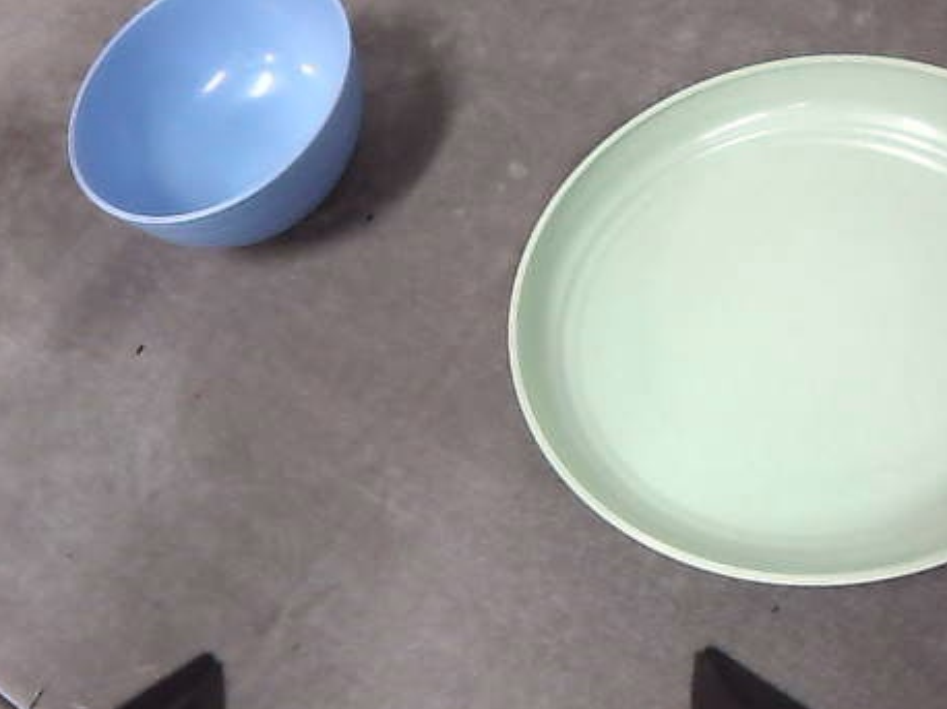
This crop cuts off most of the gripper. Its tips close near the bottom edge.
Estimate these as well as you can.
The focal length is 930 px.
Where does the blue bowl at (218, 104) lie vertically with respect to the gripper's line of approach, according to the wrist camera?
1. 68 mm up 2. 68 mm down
1. 68 mm up
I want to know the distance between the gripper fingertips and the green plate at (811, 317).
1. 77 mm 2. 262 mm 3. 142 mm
2. 262 mm
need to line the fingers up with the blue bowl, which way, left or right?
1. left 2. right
1. left
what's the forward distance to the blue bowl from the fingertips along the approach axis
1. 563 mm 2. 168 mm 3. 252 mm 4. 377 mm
4. 377 mm
